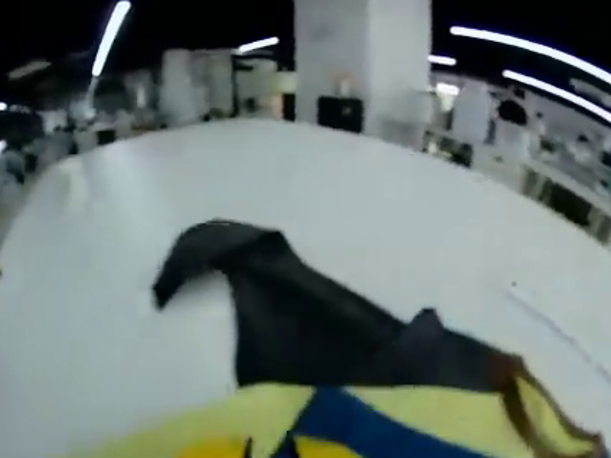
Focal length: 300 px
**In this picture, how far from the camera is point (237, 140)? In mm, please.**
~999 mm.

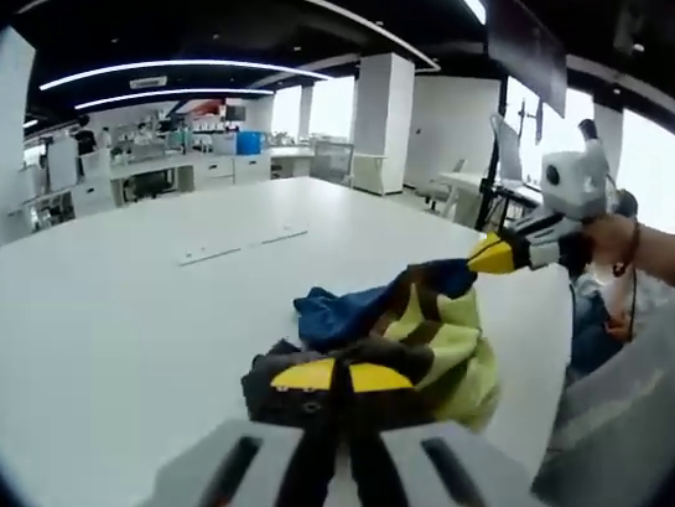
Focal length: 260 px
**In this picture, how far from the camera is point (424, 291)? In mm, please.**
~248 mm.

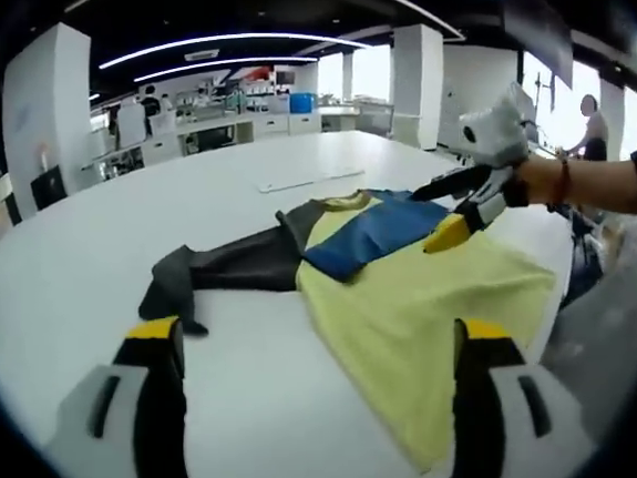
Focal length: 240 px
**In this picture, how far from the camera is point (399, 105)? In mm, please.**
~3990 mm.

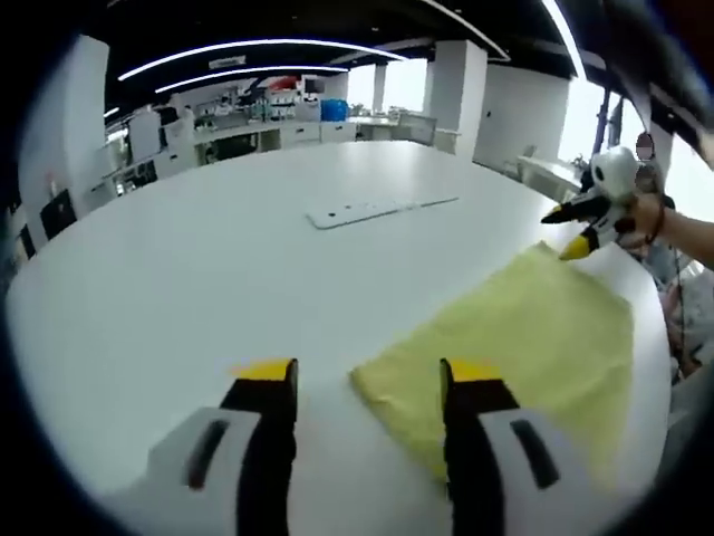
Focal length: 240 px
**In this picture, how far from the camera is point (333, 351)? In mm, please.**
~162 mm.

